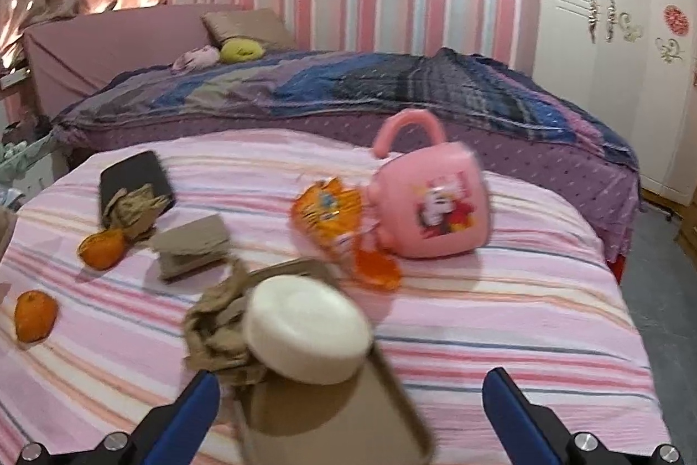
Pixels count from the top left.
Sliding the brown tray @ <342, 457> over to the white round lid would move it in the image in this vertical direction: up.
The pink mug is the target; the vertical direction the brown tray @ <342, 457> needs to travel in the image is up.
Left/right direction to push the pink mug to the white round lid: left.
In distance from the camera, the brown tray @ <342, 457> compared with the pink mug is closer.
